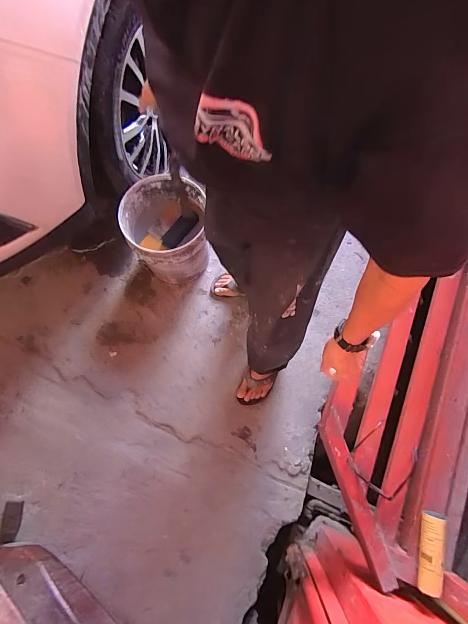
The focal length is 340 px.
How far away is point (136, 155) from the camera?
3.827 feet

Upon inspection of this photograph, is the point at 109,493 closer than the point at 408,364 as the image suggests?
No

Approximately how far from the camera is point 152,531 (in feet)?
3.55

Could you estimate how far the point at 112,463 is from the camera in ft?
3.75

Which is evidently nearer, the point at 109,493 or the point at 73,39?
the point at 73,39

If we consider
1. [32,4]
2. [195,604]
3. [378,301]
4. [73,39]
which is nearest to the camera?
[378,301]

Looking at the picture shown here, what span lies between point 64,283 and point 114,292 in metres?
0.21

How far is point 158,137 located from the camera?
1.27 m

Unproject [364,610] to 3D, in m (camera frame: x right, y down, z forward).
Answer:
(0.262, 0.601, 0.678)

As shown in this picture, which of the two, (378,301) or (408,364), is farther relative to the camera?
(408,364)

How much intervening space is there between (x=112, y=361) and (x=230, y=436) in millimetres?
515

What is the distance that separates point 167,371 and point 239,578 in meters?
0.69

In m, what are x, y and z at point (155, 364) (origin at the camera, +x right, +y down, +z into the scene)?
(-0.294, 0.197, 1.258)

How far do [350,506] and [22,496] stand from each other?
102.8 centimetres

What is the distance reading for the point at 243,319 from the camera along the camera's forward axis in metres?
1.29

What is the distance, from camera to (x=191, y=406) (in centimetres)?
120.2

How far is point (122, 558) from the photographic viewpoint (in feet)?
3.48

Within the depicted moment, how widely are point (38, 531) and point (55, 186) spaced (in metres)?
1.05

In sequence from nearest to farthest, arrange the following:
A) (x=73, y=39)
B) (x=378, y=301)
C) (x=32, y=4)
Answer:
(x=378, y=301) → (x=32, y=4) → (x=73, y=39)

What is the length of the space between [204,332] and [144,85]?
2.779 ft

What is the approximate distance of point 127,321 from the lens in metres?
1.31

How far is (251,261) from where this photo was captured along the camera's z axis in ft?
2.40

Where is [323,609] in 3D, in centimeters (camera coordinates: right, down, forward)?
(20.7, 68.9, 77.8)
